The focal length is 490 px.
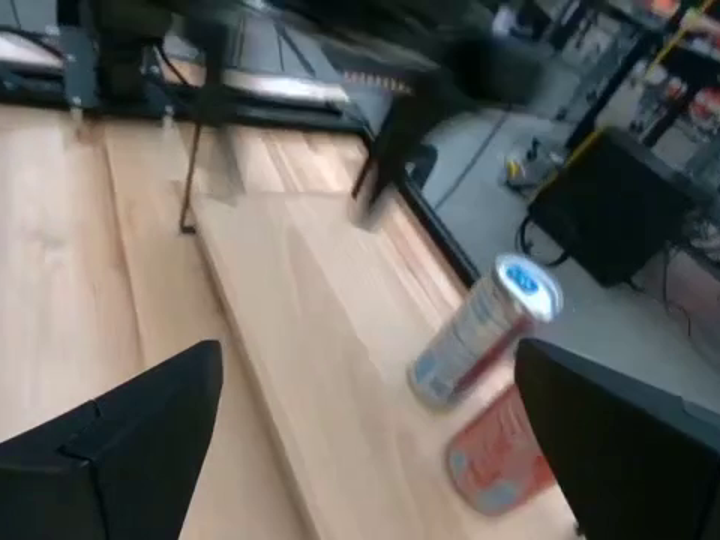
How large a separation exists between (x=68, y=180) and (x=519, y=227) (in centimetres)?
234.8

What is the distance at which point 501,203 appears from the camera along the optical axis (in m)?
2.73

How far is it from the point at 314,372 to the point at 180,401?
310 millimetres

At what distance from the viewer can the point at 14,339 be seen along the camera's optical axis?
1.156 feet

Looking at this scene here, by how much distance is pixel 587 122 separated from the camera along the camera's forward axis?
3274 millimetres

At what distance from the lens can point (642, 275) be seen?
268.1 cm

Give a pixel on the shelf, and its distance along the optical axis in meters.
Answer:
(333,345), 0.412 meters

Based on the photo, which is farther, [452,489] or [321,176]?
[321,176]

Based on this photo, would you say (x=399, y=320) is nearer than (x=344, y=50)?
No

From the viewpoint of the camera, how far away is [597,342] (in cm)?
212.9

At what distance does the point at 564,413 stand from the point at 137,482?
2.89 inches

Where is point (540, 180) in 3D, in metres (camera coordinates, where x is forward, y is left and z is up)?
(3.078, -1.112, 0.553)

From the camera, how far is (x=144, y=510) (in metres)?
0.07

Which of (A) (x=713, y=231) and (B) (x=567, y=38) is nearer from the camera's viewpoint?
(A) (x=713, y=231)

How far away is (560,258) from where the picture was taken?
243.4 cm

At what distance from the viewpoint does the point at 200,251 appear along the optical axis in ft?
1.61

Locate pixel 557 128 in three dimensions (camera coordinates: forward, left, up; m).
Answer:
(3.915, -1.543, 1.115)

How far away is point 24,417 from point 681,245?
2985mm
